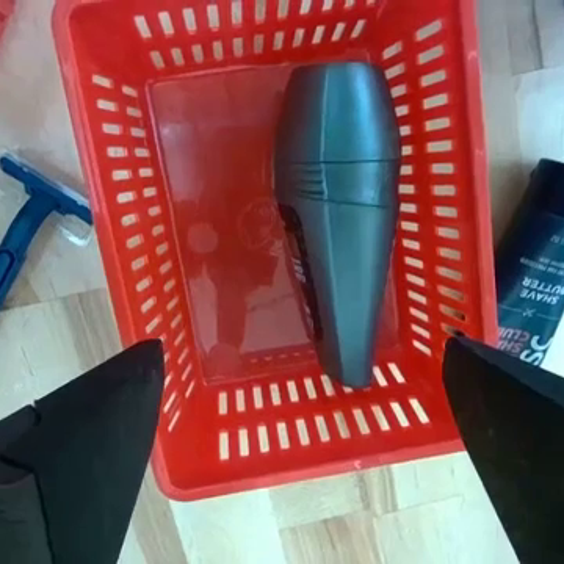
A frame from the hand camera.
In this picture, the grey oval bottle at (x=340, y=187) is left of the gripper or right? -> Right
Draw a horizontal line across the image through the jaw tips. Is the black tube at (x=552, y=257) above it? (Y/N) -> Y
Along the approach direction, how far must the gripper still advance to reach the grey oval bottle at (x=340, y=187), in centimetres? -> 6.0 centimetres
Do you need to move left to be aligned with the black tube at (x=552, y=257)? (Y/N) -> N
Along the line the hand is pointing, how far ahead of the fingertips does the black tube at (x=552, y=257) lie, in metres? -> 0.085 metres
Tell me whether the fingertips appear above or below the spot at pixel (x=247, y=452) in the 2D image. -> Above
